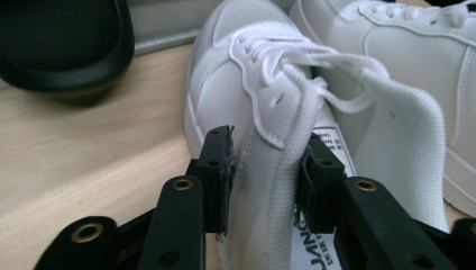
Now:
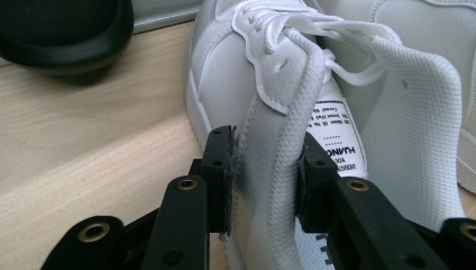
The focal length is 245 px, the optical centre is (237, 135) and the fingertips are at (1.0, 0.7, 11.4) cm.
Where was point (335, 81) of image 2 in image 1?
[328, 107]
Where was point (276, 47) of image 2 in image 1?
[272, 81]
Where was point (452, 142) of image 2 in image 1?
[439, 170]
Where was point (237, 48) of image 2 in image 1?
[234, 76]
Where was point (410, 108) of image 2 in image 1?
[398, 137]
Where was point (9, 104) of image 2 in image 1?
[9, 125]
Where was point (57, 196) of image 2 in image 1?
[54, 219]
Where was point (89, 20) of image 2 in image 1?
[91, 46]
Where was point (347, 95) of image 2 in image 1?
[339, 121]
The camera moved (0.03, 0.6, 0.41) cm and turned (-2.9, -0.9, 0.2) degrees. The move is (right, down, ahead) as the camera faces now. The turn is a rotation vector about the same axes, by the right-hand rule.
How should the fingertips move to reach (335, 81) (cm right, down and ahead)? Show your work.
In image 1: (328, 107)
Lens distortion: small
Corrected for the turn = (328, 107) rotated by (2.9, 0.9, -0.2) degrees = (333, 94)
Parallax in y = 94 - 81 = 13 px
Pixels from centre = 94 - 135 = -41 px
Depth = (focal length * move down - pixels from centre * move ahead) / parallax = (245 * 0.6 - (-41) * 0.41) / 13 = (147 - (-16.81)) / 13 = 163.81 / 13 = 12.6 cm
Right of the camera = (x - centre x) * depth / focal length = (335 - 237) * 12.6 / 245 = 5.0 cm
Down from the camera = (y - centre y) * depth / focal length = (81 - 135) * 12.6 / 245 = -2.8 cm
From the fingertips = (right, down, depth) - fingertips = (5.0, -2.8, 12.6) - (1.0, 0.7, 11.4) = (4.0, -3.5, 1.2) cm
Would the fingertips close on that exact spot? no
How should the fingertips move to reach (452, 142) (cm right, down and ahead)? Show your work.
In image 1: (439, 170)
Lens distortion: small
Corrected for the turn = (439, 170) rotated by (2.9, 0.9, -0.2) degrees = (444, 157)
Parallax in y = 157 - 142 = 15 px
Pixels from centre = 157 - 135 = 22 px
Depth = (focal length * move down - pixels from centre * move ahead) / parallax = (245 * 0.6 - 22 * 0.41) / 15 = (147 - 9.02) / 15 = 137.98 / 15 = 9.2 cm
Right of the camera = (x - centre x) * depth / focal length = (452 - 237) * 9.2 / 245 = 8.1 cm
Down from the camera = (y - centre y) * depth / focal length = (142 - 135) * 9.2 / 245 = 0.3 cm
From the fingertips = (right, down, depth) - fingertips = (8.1, 0.3, 9.2) - (1.0, 0.7, 11.4) = (7.1, -0.4, -2.2) cm
Would the fingertips close on that exact spot? no
